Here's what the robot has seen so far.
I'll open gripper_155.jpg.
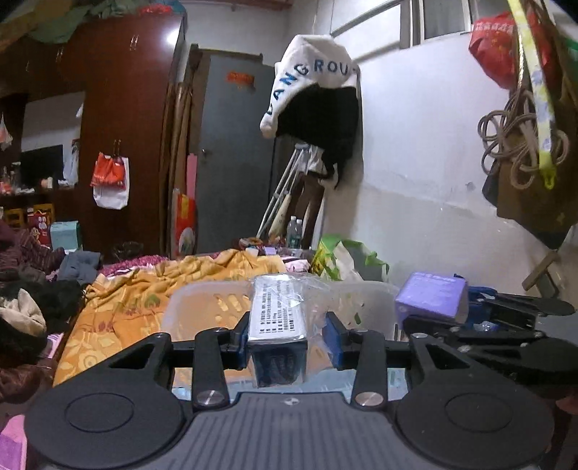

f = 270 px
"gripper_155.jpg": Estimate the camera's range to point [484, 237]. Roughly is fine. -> around 65 cm
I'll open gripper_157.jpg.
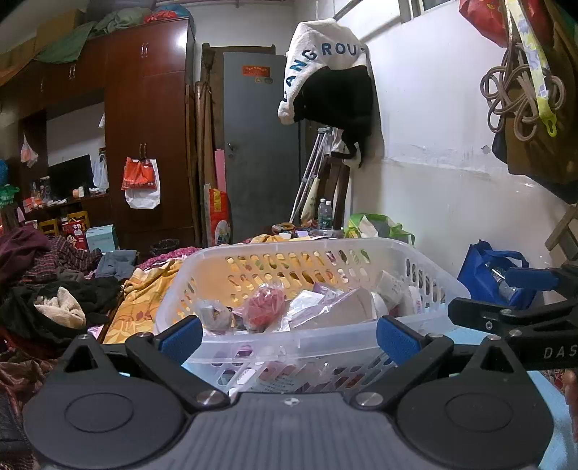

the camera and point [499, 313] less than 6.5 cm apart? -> nope
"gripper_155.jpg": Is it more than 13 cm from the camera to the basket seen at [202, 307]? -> yep
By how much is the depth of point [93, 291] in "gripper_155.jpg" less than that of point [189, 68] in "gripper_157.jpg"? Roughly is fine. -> 99 cm
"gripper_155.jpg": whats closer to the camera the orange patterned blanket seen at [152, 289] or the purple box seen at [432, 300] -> the purple box
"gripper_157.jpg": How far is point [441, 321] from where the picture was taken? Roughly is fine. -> around 19 cm
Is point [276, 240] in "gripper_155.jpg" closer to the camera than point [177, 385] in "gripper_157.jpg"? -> nope
